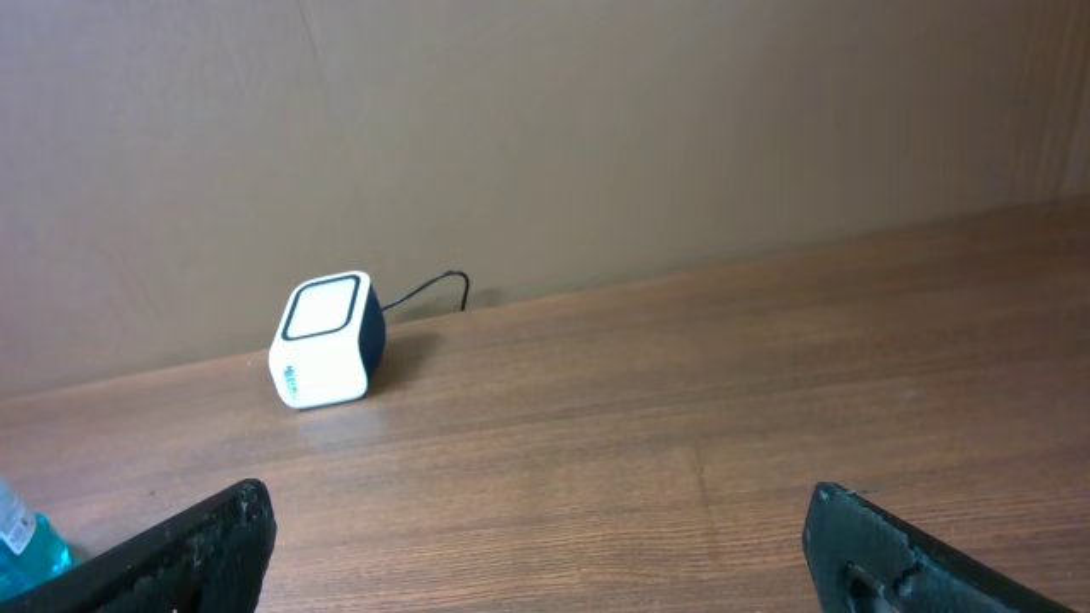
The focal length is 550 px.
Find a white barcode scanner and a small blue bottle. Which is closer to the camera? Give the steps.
White barcode scanner: pixel (331, 334), depth ≈ 50.9 cm
Small blue bottle: pixel (36, 552), depth ≈ 37.0 cm
Depths: 37.0 < 50.9
Closer to the camera: small blue bottle
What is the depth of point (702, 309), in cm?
53.2
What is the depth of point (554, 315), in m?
0.59
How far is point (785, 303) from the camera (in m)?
0.51
